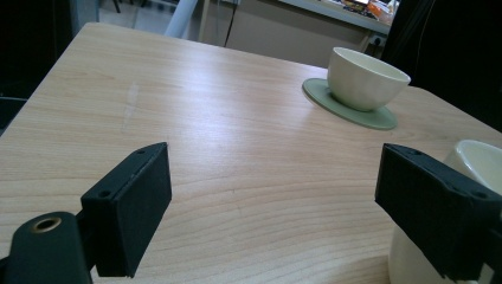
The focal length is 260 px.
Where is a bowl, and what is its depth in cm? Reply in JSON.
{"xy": [366, 82], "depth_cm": 34.2}
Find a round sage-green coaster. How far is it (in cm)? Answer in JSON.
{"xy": [379, 120], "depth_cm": 38.2}
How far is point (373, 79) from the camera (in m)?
0.336
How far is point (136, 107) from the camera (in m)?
0.236
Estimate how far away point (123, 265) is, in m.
0.066
